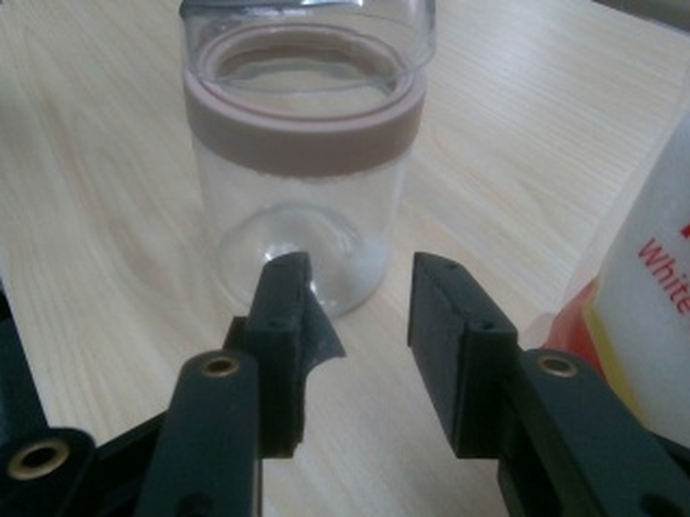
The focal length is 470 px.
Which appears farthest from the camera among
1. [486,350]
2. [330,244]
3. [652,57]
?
[652,57]

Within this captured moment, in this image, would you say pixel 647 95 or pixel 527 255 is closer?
pixel 527 255

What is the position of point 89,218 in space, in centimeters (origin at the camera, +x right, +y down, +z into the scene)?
(-12.6, -2.0, 22.2)

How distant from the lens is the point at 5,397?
0.249 meters

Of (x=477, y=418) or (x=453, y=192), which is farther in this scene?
(x=453, y=192)

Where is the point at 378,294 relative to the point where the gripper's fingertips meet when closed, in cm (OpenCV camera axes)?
(1.3, 0.7, 9.7)

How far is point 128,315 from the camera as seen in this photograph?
18.8 cm

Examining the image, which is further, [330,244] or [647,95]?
[647,95]

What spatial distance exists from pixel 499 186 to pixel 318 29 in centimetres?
14.4

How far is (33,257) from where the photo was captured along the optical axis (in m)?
0.203

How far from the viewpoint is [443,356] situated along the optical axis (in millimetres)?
84

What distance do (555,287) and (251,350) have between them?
187 millimetres

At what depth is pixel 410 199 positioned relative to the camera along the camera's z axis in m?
0.256

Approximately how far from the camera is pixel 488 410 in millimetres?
77

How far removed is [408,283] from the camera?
0.704 feet

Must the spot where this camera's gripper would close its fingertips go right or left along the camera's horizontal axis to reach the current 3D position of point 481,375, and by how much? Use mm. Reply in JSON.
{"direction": "right", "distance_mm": 20}

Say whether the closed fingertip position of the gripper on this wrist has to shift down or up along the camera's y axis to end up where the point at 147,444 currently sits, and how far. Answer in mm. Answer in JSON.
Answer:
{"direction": "down", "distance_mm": 18}

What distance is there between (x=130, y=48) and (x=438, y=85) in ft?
0.761

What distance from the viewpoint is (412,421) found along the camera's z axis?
0.561ft

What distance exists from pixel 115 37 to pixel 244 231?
287 millimetres

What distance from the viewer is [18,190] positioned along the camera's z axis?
0.755 feet

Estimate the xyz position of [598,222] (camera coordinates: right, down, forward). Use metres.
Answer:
(0.134, -0.019, 0.255)

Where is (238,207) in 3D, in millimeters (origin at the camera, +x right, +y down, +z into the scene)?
(-36, -17, 156)

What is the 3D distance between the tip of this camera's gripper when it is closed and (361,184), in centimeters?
4.8

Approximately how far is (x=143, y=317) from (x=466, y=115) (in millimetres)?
245

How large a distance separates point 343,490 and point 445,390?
9.0 centimetres

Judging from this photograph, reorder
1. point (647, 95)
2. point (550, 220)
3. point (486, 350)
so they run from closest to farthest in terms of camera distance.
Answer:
1. point (486, 350)
2. point (550, 220)
3. point (647, 95)
